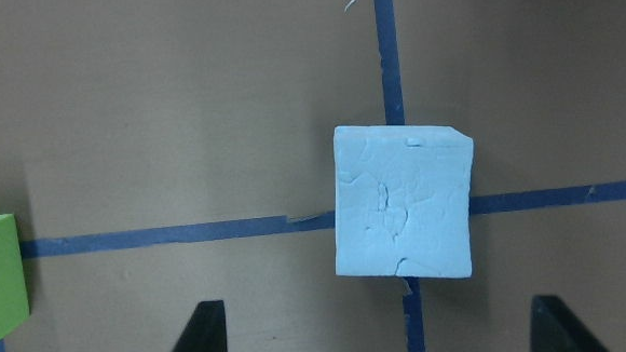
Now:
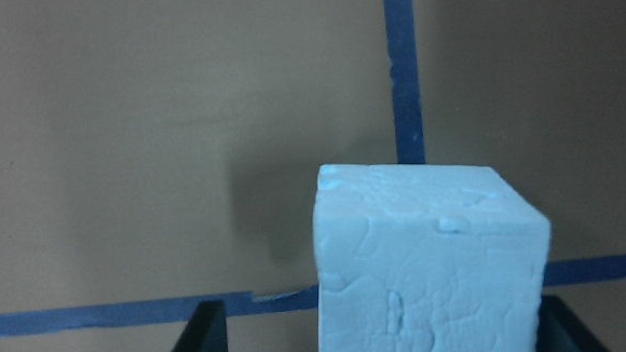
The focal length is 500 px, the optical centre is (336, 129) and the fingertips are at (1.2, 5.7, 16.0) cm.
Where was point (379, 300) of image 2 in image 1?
[373, 188]
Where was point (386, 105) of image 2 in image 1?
[378, 85]
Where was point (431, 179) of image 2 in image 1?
[407, 129]
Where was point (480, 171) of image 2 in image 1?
[441, 127]
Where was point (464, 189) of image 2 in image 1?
[427, 132]
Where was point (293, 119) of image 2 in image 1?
[317, 95]
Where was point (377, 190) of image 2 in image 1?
[372, 130]
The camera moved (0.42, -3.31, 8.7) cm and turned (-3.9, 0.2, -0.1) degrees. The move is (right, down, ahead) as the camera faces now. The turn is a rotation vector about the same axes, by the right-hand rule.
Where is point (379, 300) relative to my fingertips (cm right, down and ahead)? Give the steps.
In image 1: (373, 188)
Lens distortion: small
With the camera's turn undone = (373, 188) rotated by (3.9, -0.2, 0.1) degrees = (371, 154)
Shift in y = 154 - 300 = -146 px
Pixels from centre = 154 - 129 = 25 px
Depth = (focal length · move down - pixels from centre · move ahead) / shift = (500 · (-3.31) - 25 · 8.7) / (-146) = (-1655 - 217.5) / (-146) = -1872.5 / (-146) = 12.8 cm
Right of the camera = (x - centre x) · depth / focal length = (379 - 336) · 12.8 / 500 = 1.1 cm
Down from the camera = (y - centre y) · depth / focal length = (300 - 129) · 12.8 / 500 = 4.4 cm
From the fingertips = (right, down, depth) - fingertips = (1.1, 4.4, 12.8) - (1.2, 5.7, 16.0) = (-0.1, -1.3, -3.2) cm
Between the fingers? maybe
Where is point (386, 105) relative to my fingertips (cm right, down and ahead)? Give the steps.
In image 1: (378, 85)
Lens distortion: small
With the camera's turn undone = (378, 85) rotated by (3.9, -0.2, 0.1) degrees = (377, 51)
Shift in y = 51 - 105 = -54 px
Pixels from centre = 51 - 129 = -78 px
Depth = (focal length · move down - pixels from centre · move ahead) / shift = (500 · (-3.31) - (-78) · 8.7) / (-54) = (-1655 - (-678.6)) / (-54) = -976.4 / (-54) = 18.1 cm
Right of the camera = (x - centre x) · depth / focal length = (386 - 336) · 18.1 / 500 = 1.8 cm
Down from the camera = (y - centre y) · depth / focal length = (105 - 129) · 18.1 / 500 = -0.9 cm
From the fingertips = (right, down, depth) - fingertips = (1.8, -0.9, 18.1) - (1.2, 5.7, 16.0) = (0.6, -6.6, 2.1) cm
Between the fingers? no
